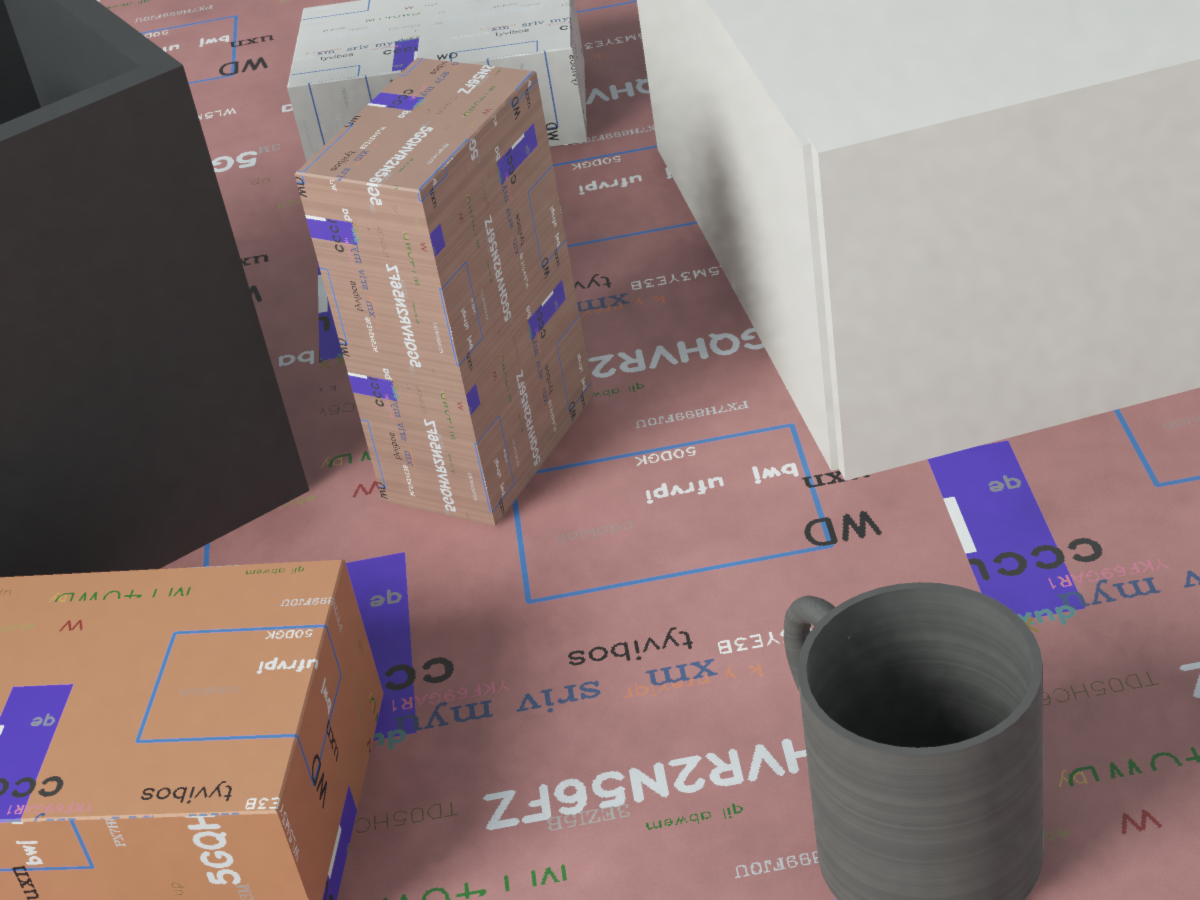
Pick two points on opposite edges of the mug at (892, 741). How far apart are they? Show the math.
Actual size ~ 7.7 cm
Endpoints: (805, 742), (1042, 740)
Size in the image = sqrt((1042 - 805)**2 + (742 - 740)**2) = 237 px
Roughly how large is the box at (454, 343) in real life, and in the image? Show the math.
Actual size ~ 20.0 cm
Endpoints: (406, 69), (486, 523)
Size in the image = sqrt((486 - 406)**2 + (523 - 69)**2) = 461 px
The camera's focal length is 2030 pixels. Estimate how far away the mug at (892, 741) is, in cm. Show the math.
Depth = focal length * actual size / size in the image = 2030 * 7.7 / 237 = 66.0 cm
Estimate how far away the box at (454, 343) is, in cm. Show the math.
Depth = focal length * actual size / size in the image = 2030 * 20.0 / 461 = 88.1 cm
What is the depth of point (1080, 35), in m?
0.830
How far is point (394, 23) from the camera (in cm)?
116.7
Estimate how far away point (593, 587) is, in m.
0.856
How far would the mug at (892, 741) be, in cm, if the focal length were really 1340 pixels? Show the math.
Depth = focal length * actual size / size in the image = 1340 * 7.7 / 237 = 43.5 cm
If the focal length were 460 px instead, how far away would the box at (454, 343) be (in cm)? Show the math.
Depth = focal length * actual size / size in the image = 460 * 20.0 / 461 = 20.0 cm
